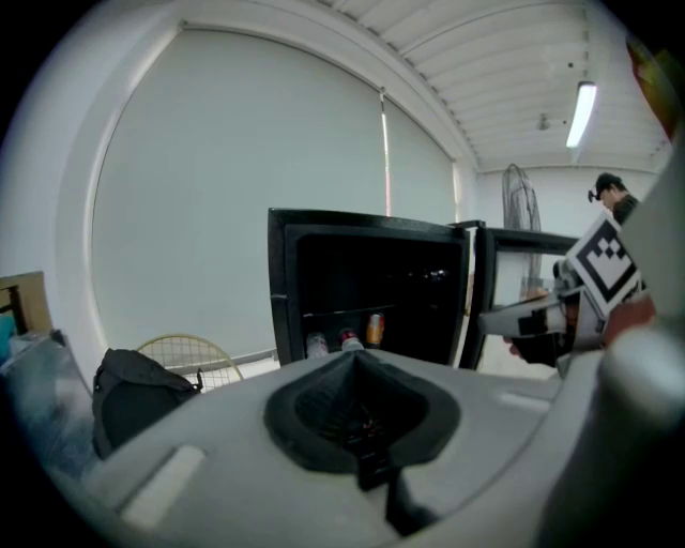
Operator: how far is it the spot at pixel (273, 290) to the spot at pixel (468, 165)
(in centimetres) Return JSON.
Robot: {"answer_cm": 356.9}
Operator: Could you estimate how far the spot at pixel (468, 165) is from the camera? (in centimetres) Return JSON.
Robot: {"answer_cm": 219.0}
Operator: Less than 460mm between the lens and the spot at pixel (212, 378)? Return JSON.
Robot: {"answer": false}
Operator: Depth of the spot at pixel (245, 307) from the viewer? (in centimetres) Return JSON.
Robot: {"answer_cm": 74.0}
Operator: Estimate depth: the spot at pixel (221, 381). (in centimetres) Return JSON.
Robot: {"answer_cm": 59.7}
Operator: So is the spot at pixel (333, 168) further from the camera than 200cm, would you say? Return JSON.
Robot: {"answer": false}
